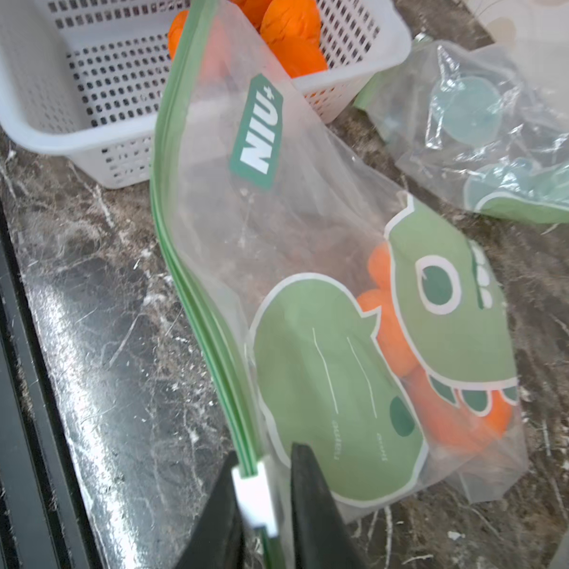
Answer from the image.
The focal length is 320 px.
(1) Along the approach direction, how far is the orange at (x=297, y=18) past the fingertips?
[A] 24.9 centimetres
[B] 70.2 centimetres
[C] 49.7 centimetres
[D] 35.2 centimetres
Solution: [D]
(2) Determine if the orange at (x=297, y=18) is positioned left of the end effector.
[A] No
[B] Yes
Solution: [A]
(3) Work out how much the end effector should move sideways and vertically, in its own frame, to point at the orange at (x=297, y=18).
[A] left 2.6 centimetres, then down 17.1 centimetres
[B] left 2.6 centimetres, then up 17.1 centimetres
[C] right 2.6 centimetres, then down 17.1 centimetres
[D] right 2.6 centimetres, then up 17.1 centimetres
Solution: [D]
